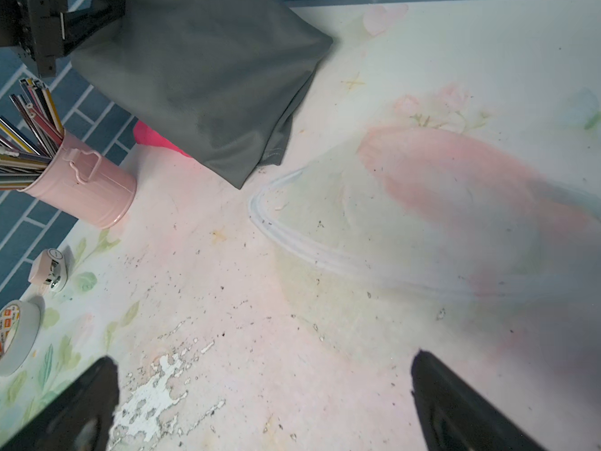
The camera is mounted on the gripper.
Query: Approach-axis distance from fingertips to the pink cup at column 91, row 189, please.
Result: Along the gripper's pointing direction, the pink cup at column 91, row 189 lies ahead of the fingertips by 30.6 centimeters.
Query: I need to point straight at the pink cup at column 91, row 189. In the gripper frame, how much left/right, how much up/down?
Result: In the gripper's own frame, pointing the fingers straight at the pink cup at column 91, row 189 calls for a shift of 22.0 centimeters left and 8.8 centimeters down.
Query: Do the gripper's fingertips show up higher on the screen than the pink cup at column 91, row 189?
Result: No.
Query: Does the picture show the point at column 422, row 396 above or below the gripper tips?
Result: The point at column 422, row 396 appears below the gripper tips in the picture.
